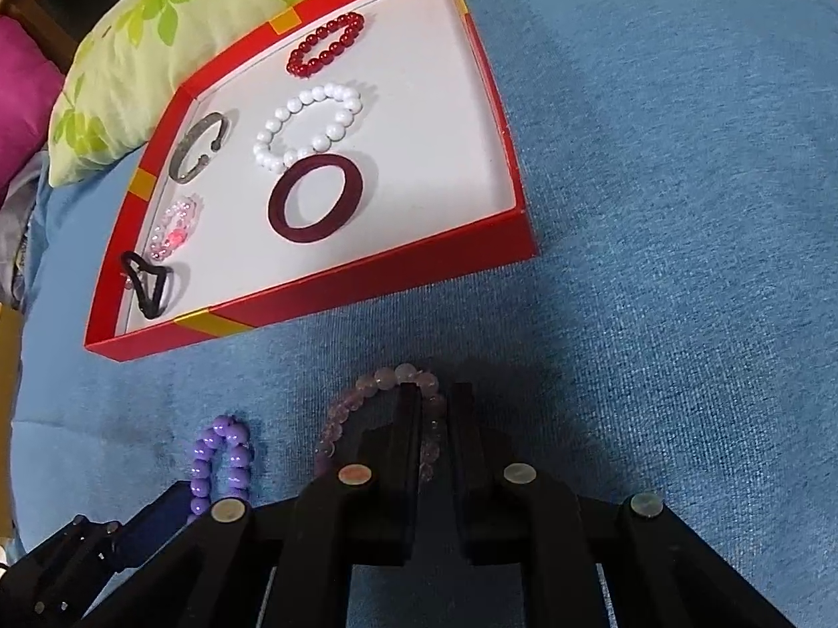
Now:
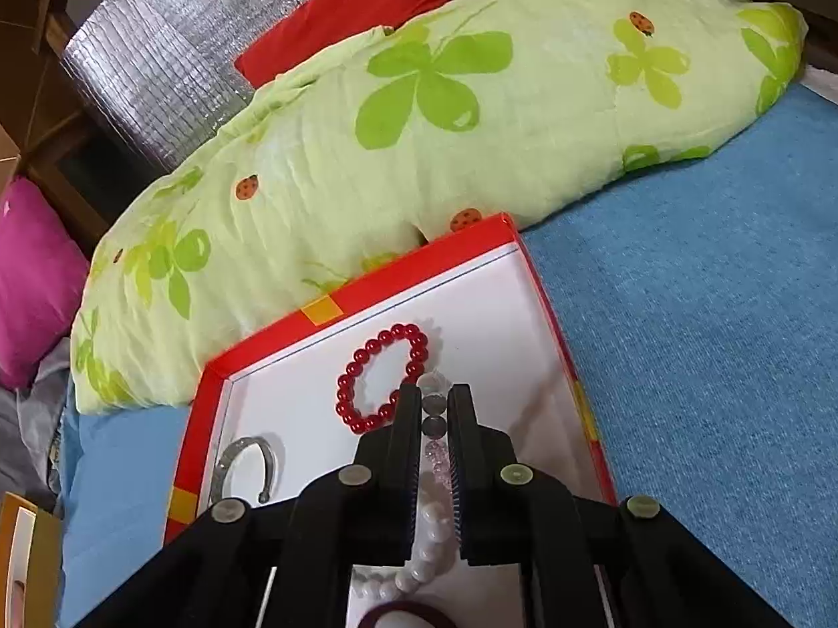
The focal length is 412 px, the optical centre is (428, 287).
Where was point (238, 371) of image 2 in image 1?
[206, 89]
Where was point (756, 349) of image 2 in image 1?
[614, 14]
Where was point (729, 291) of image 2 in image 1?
out of view
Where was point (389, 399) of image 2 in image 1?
[328, 56]
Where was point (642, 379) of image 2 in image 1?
[519, 23]
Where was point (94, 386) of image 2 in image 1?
[71, 143]
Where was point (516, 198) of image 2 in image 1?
out of view
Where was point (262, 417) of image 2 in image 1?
[223, 105]
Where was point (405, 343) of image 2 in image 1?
[347, 27]
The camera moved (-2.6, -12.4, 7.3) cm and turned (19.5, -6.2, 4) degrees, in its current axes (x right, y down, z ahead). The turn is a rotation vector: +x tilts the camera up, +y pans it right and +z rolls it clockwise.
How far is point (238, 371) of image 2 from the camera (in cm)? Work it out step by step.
In image 1: (206, 89)
Lens distortion: too large to triangulate
Depth by eye ≈ 30.6 cm
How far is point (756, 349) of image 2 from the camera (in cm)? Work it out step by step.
In image 1: (614, 14)
Lens distortion: too large to triangulate
Depth by eye ≈ 13.6 cm
